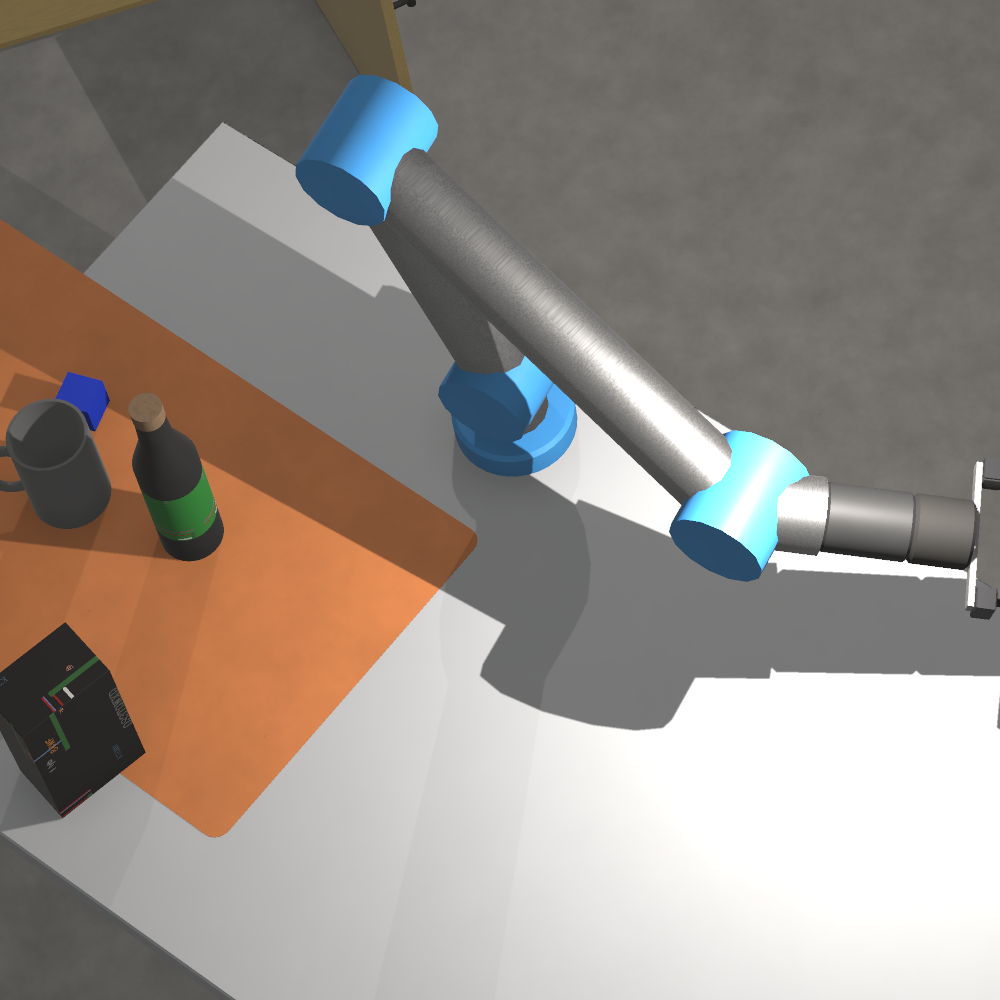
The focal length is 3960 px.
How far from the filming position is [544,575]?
3.617m

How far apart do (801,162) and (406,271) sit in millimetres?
1411

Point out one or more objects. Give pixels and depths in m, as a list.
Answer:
- cube (85, 397): 3.723 m
- bottle (173, 483): 3.543 m

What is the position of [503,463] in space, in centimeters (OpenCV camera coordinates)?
(0.3, -3.4, 364.7)

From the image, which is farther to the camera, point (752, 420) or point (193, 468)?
point (752, 420)

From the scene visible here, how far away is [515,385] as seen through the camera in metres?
3.567

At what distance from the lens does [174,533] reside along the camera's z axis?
361.9 centimetres

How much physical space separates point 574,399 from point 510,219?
144.9 cm

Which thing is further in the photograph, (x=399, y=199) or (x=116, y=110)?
(x=116, y=110)

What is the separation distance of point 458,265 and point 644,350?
1.343 meters

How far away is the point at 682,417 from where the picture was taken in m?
3.345

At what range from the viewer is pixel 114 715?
3.488 meters

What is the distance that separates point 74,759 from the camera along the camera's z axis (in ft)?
11.458

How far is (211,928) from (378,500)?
0.446 m

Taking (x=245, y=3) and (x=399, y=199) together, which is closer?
(x=399, y=199)

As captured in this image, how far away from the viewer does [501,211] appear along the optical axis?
479.7 centimetres

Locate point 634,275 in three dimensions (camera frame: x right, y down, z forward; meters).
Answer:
(0.161, -0.268, 4.731)

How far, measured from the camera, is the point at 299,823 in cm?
352.3
